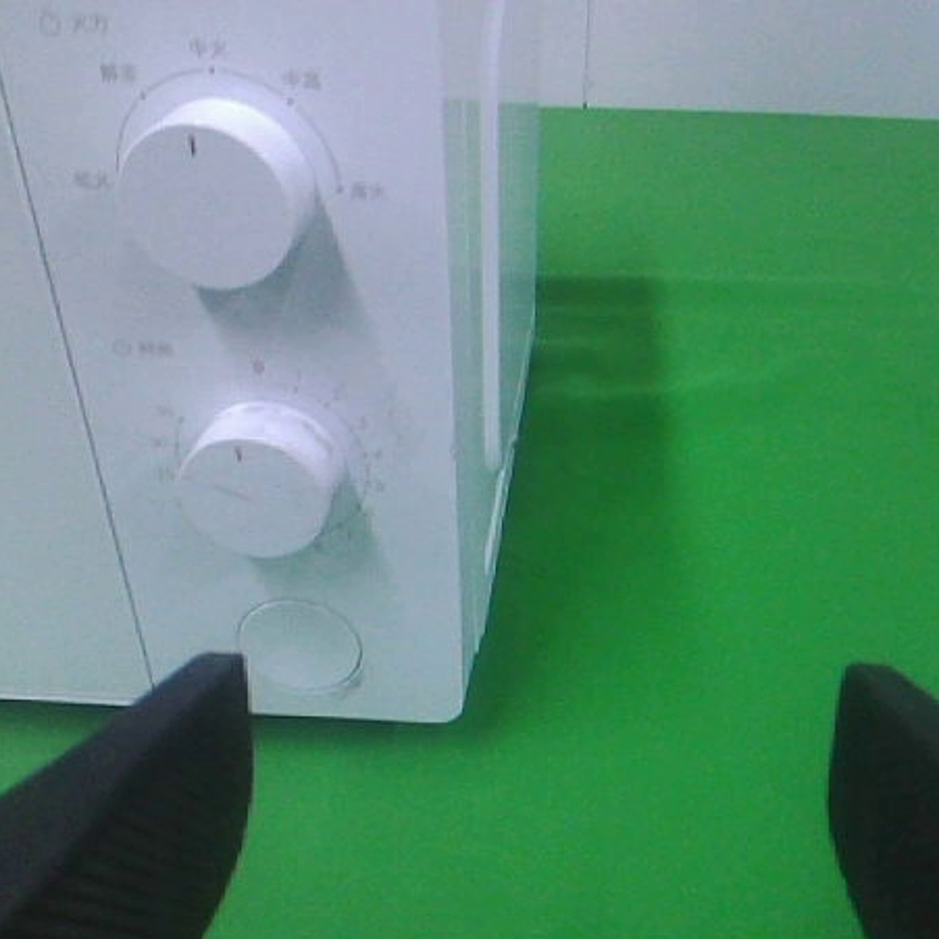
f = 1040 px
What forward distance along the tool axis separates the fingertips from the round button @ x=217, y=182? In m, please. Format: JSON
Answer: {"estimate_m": 0.117}
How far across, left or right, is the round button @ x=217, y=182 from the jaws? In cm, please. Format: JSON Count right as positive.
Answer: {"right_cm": -6.5}
